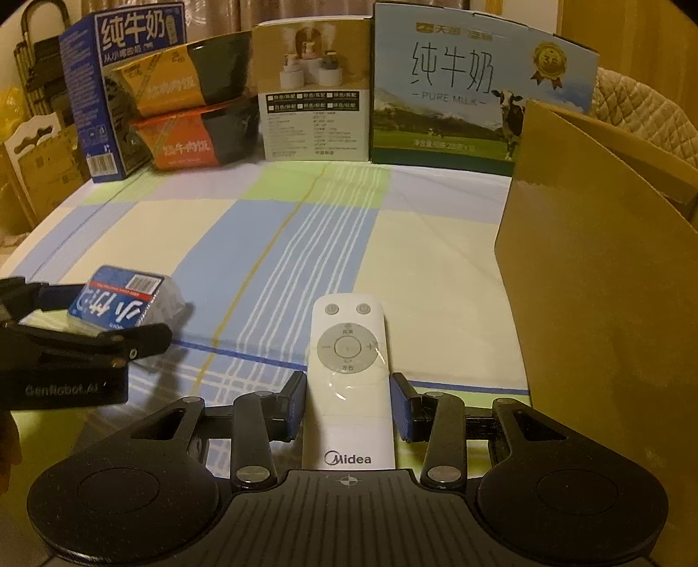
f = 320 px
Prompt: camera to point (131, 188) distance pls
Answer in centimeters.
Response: 35.3 cm

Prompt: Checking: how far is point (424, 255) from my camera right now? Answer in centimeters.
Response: 24.3 cm

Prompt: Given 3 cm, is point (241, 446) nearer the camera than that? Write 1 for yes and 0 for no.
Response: 0

